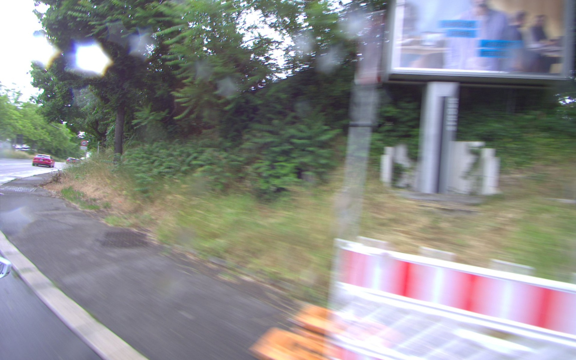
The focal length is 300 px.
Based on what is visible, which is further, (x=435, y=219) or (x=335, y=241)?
(x=435, y=219)

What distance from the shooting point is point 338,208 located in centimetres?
528

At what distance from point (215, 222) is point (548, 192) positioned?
6486 millimetres

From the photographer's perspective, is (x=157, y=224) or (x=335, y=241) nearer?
(x=335, y=241)

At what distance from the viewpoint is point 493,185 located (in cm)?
605

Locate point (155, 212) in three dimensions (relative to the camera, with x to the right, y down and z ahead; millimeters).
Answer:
(-3362, 597, 7440)

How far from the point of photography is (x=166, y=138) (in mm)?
12002

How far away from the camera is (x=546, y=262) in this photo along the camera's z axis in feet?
12.6

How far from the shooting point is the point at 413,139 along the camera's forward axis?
761cm

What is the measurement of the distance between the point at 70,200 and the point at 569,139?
45.4 feet

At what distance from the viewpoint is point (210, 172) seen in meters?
7.76

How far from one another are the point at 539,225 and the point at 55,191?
601 inches

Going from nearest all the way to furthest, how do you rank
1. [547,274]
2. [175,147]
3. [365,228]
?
[547,274] → [365,228] → [175,147]

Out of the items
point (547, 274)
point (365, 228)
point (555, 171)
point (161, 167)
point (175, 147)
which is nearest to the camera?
point (547, 274)

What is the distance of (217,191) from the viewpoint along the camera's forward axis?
293 inches

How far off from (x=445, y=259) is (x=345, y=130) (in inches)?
202

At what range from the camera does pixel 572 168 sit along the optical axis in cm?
619

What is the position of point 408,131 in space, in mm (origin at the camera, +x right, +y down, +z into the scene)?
(3035, -1396, 7546)

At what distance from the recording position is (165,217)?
663 centimetres

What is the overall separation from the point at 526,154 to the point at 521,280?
4.50 metres

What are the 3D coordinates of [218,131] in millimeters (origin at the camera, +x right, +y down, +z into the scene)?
(-2496, -1938, 10482)

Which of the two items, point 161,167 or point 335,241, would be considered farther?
point 161,167

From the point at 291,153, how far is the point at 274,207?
2046 mm
